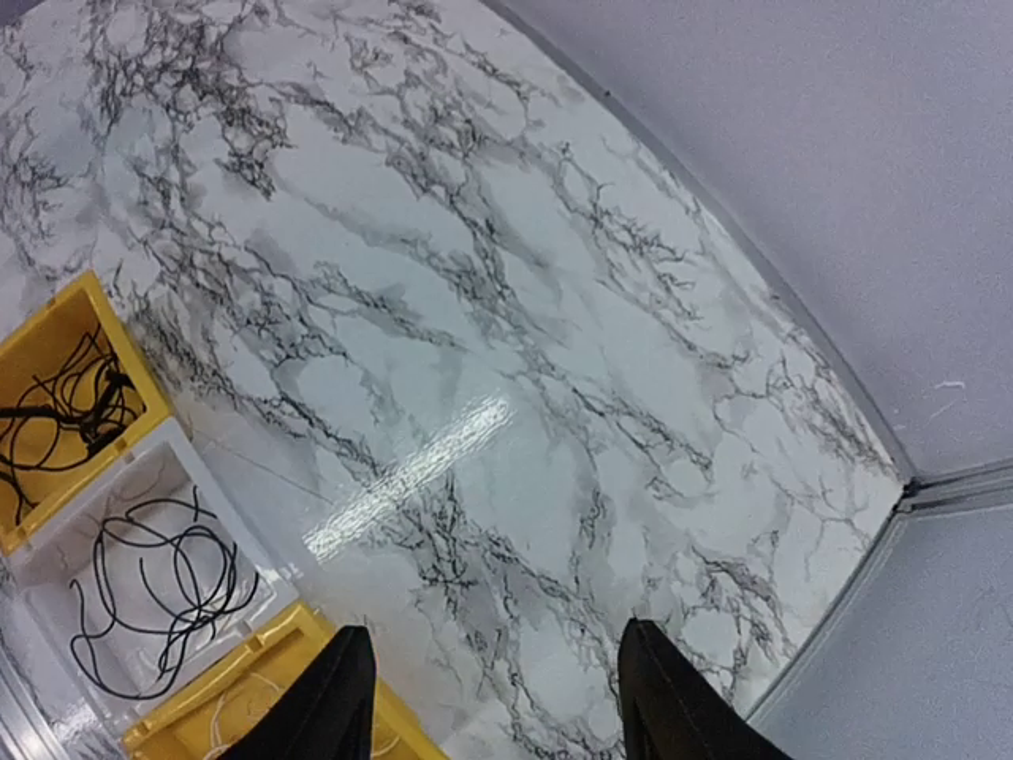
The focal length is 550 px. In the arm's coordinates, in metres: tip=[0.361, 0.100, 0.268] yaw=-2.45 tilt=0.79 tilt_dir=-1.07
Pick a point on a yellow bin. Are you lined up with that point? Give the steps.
Yellow bin: at (79, 317)
Going straight down, the gripper lands at: (420, 579)
Error right in the picture ≈ -0.239 m
Error up in the picture ≈ 0.150 m
Picture right, in the arm's axes = (cos(yaw), sin(yaw)) = (cos(-2.45), sin(-2.45)) = (-0.770, -0.638)
Picture up, in the arm's axes = (-sin(yaw), cos(yaw)) = (0.638, -0.770)
Move = error right * picture right + error up * picture up = -0.239 * (-0.770, -0.638) + 0.150 * (0.638, -0.770) = (0.280, 0.037) m
New position = tip + move = (0.361, 0.100) + (0.280, 0.037) = (0.641, 0.137) m
Distance to move = sqrt(0.280^2 + 0.037^2) = 0.282 m
Lined up (within 0.02 m)? 0.282 >= 0.02, so no
